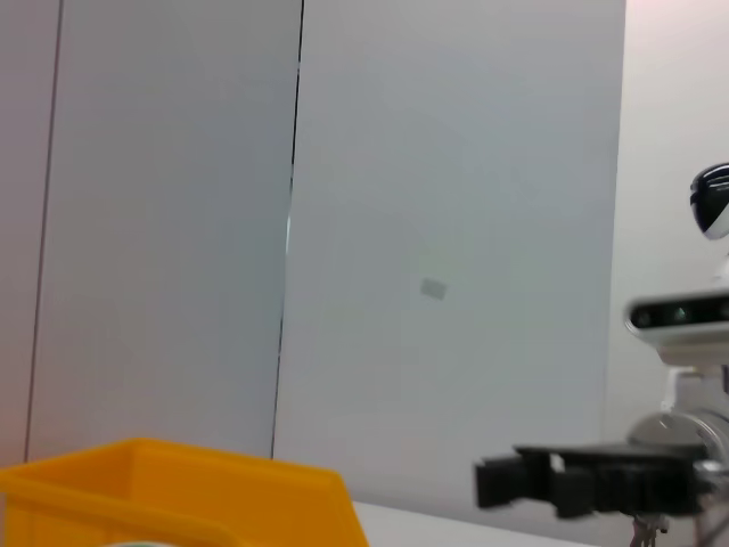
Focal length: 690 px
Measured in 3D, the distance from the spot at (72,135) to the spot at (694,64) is 233.6 cm.
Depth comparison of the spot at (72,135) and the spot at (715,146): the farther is the spot at (715,146).
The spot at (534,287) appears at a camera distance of 81.4 cm.
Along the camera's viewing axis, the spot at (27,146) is 51.4 cm out.
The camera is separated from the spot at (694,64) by 235.6 cm.
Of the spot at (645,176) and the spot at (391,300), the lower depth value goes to the spot at (391,300).
